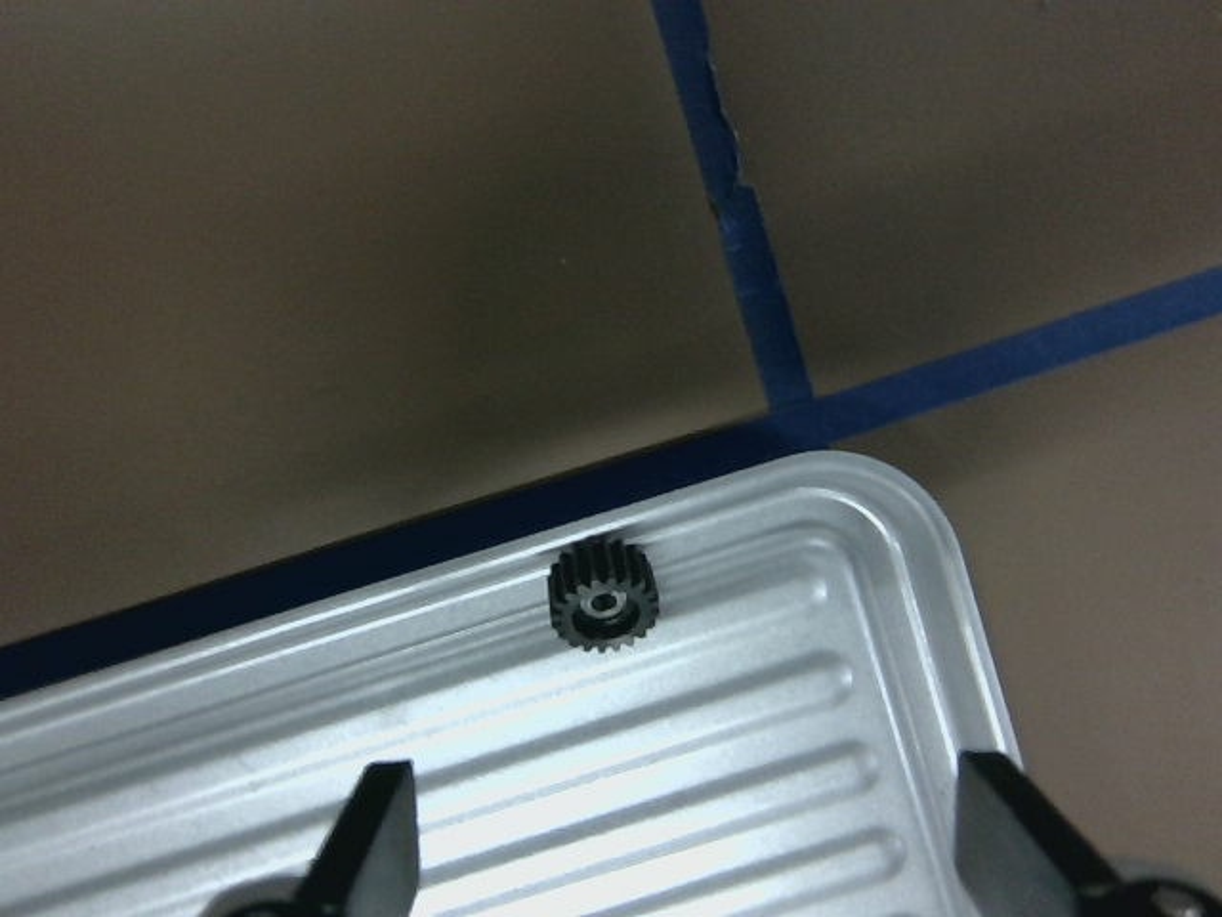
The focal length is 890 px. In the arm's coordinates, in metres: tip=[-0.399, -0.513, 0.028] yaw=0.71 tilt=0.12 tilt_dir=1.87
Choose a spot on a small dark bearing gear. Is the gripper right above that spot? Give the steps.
Small dark bearing gear: at (600, 583)
Spot straight below the gripper: (663, 727)
Error right in the picture ≈ -0.013 m
Error up in the picture ≈ 0.034 m
Picture right, in the arm's axes = (cos(yaw), sin(yaw)) = (cos(0.71), sin(0.71)) = (0.758, 0.652)
Picture up, in the arm's axes = (-sin(yaw), cos(yaw)) = (-0.652, 0.758)
Move = error right × picture right + error up × picture up = -0.013 × (0.758, 0.652) + 0.034 × (-0.652, 0.758) = (-0.032, 0.017) m
Target = tip + move = (-0.399, -0.513) + (-0.032, 0.017) = (-0.431, -0.496) m
Distance to move = √((-0.032)² + 0.017²) = 0.036 m
Lined up (within 0.02 m)? 0.036 ≥ 0.02, so no
